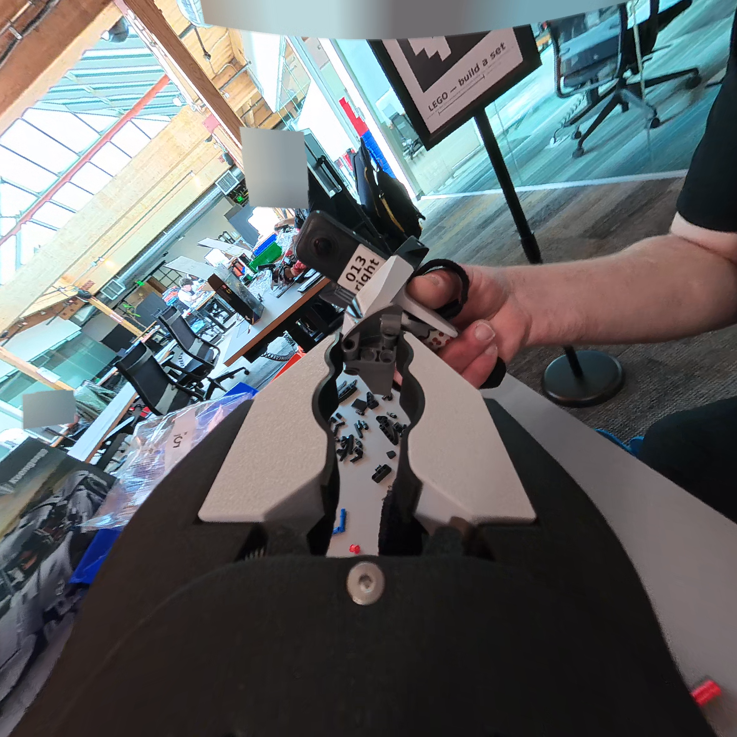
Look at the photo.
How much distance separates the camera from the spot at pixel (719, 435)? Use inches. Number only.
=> 12.8
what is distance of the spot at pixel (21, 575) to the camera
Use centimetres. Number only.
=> 39.2
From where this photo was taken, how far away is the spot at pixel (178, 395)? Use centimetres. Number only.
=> 239.4
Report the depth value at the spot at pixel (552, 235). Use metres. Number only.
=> 1.787
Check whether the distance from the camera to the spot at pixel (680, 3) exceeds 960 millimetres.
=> Yes
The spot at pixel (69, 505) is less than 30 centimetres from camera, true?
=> No
